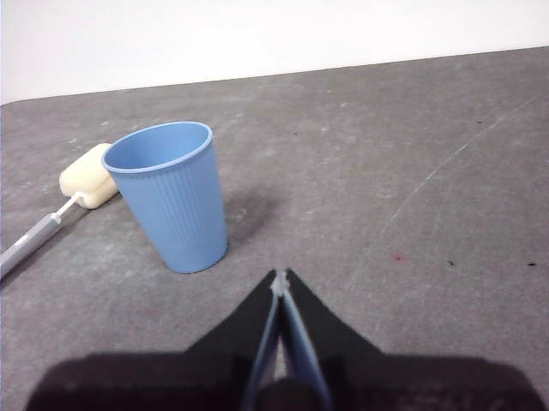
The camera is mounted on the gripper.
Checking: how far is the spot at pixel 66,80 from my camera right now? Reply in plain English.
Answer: From where the picture was taken, the spot at pixel 66,80 is about 86.4 centimetres away.
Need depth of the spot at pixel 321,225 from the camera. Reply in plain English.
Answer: From the viewpoint of this photo, the spot at pixel 321,225 is 34.7 centimetres away.
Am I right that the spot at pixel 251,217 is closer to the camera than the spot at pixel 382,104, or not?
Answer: yep
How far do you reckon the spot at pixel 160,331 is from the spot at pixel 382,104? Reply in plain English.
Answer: The vector from the spot at pixel 160,331 to the spot at pixel 382,104 has a length of 42.1 centimetres.
